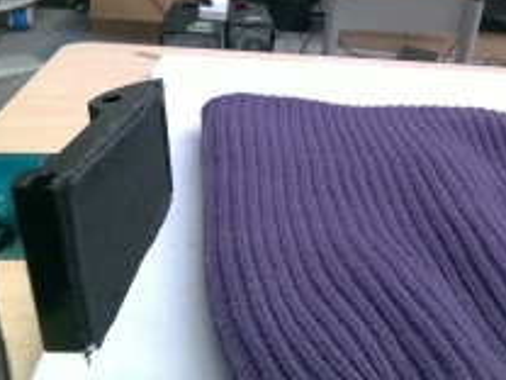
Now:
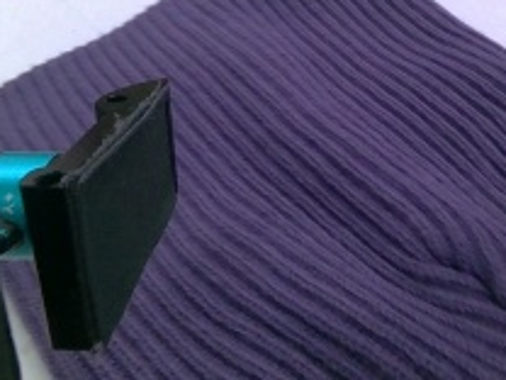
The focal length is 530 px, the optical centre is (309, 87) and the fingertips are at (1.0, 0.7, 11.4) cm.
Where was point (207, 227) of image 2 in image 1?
[362, 237]
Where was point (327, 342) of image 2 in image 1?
[419, 338]
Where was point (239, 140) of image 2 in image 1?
[414, 206]
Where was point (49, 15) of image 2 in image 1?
[315, 81]
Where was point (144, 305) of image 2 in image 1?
[293, 253]
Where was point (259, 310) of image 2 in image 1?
[376, 294]
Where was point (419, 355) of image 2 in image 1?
out of view
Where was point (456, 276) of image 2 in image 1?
out of view
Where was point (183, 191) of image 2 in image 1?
[355, 214]
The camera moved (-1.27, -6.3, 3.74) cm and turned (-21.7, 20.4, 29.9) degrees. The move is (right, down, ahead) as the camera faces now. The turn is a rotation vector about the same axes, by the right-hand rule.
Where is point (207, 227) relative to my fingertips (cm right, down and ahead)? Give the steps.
In image 1: (362, 237)
Lens distortion: small
Without the rotation = (362, 237) rotated by (21.7, -20.4, -29.9) degrees = (193, 43)
Shift in y = 43 - 227 = -184 px
Pixels from centre = 43 - 87 = -44 px
Depth = (focal length × move down - pixels from centre × move ahead) / shift = (530 × (-6.3) - (-44) × 3.74) / (-184) = (-3339 - (-164.56)) / (-184) = -3174.44 / (-184) = 17.3 cm
Right of the camera = (x - centre x) × depth / focal length = (207 - 309) × 17.3 / 530 = -3.3 cm
Down from the camera = (y - centre y) × depth / focal length = (227 - 87) × 17.3 / 530 = 4.6 cm
Offset = (right, down, depth) - fingertips = (-3.3, 4.6, 17.3) - (1.0, 0.7, 11.4) = (-4.3, 3.9, 5.9) cm
Would the fingertips close on that exact spot? no
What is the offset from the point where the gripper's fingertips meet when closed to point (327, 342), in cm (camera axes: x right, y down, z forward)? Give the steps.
In image 1: (419, 338)
Lens distortion: small
Without the rotation = (419, 338) rotated by (21.7, -20.4, -29.9) degrees = (282, 92)
Shift in y = 92 - 342 = -250 px
Pixels from centre = 92 - 87 = 5 px
Depth = (focal length × move down - pixels from centre × move ahead) / shift = (530 × (-6.3) - 5 × 3.74) / (-250) = (-3339 - 18.7) / (-250) = -3357.7 / (-250) = 13.4 cm
Right of the camera = (x - centre x) × depth / focal length = (327 - 309) × 13.4 / 530 = 0.5 cm
Down from the camera = (y - centre y) × depth / focal length = (342 - 87) × 13.4 / 530 = 6.4 cm
Offset = (right, down, depth) - fingertips = (0.5, 6.4, 13.4) - (1.0, 0.7, 11.4) = (-0.5, 5.7, 2.0) cm
Would the fingertips close on that exact spot? no
